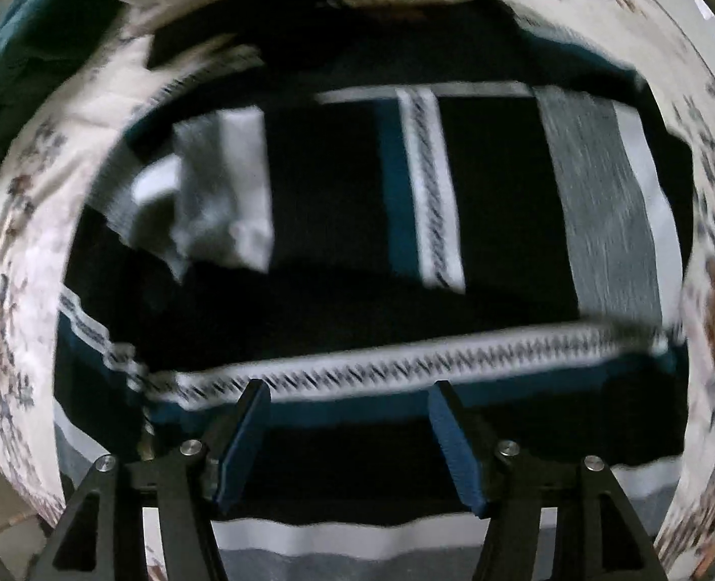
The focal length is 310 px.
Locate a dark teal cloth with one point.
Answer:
(22, 52)

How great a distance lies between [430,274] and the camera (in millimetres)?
161

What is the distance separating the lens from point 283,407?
151 millimetres

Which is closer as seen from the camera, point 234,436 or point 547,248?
point 234,436

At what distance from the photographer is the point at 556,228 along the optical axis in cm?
15.4

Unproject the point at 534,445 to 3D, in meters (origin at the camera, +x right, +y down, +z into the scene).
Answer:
(0.095, 0.082, 0.131)

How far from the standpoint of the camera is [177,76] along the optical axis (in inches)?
7.71

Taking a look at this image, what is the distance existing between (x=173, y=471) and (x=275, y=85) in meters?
0.235

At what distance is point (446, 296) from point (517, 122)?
12.6 centimetres

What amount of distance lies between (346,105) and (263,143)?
0.057m

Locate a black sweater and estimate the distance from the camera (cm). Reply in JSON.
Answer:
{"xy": [330, 225], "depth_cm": 16.6}

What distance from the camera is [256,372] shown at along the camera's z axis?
15.6 cm

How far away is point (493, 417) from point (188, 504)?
0.141 meters

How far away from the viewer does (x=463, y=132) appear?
163 mm

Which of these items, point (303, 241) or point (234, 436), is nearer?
point (234, 436)

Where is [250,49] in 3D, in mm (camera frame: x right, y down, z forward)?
(-89, -205, 190)

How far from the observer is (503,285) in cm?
15.6

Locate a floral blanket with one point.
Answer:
(12,244)

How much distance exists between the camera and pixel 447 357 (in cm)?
14.9
